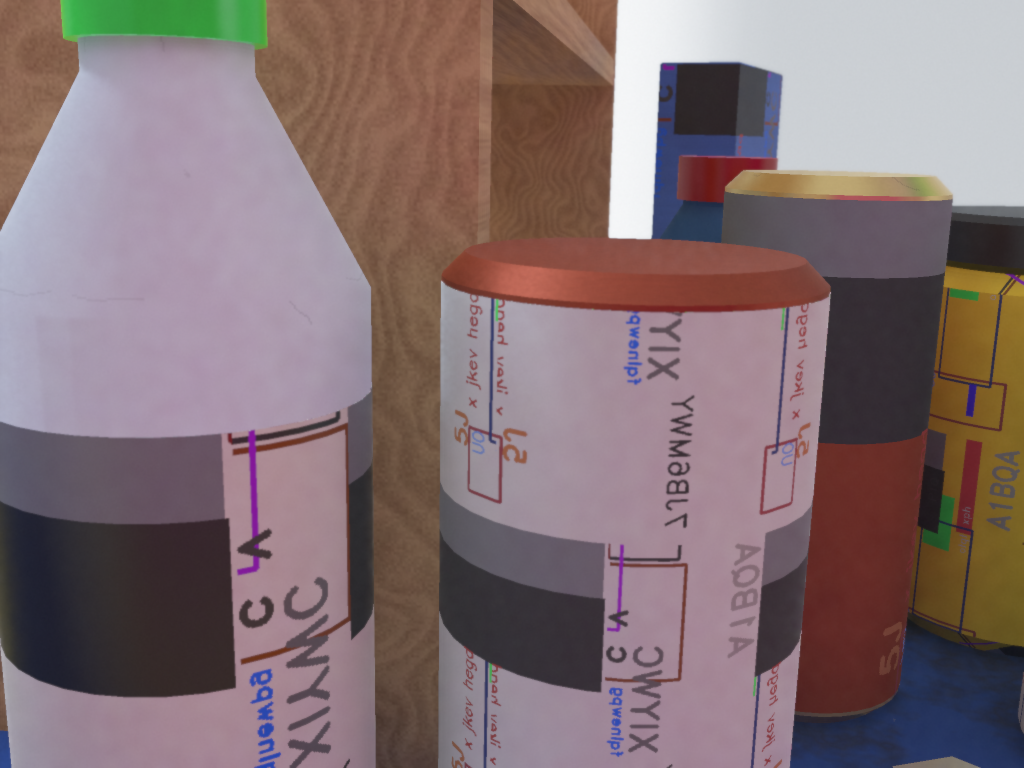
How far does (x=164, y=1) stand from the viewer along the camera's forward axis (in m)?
0.15

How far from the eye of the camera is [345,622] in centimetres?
17.5

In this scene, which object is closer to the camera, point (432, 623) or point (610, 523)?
point (610, 523)

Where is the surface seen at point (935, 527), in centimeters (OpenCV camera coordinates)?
(12.1, 4.1, 31.0)

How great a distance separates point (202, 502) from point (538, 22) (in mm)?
192

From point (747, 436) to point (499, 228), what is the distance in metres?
0.53

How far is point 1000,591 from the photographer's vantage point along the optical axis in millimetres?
300

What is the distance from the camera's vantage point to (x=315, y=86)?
215 mm

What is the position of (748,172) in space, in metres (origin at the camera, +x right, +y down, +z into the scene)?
(0.056, -0.050, 0.259)

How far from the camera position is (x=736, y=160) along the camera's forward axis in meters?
0.32

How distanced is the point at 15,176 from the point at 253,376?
0.361 feet

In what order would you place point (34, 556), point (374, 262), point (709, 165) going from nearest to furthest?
point (34, 556)
point (374, 262)
point (709, 165)

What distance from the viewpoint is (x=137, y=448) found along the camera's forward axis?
0.491ft

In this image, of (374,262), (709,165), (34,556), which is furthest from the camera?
(709,165)

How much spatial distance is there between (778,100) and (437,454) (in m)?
0.38

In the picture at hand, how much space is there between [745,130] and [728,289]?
0.35 metres

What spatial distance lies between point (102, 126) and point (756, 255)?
0.11m

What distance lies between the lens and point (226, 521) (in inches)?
6.11

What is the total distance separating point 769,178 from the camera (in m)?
0.25

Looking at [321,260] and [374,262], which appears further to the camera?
[374,262]

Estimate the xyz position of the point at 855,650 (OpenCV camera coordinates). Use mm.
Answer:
(83, 65, 263)

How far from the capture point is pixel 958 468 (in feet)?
0.99
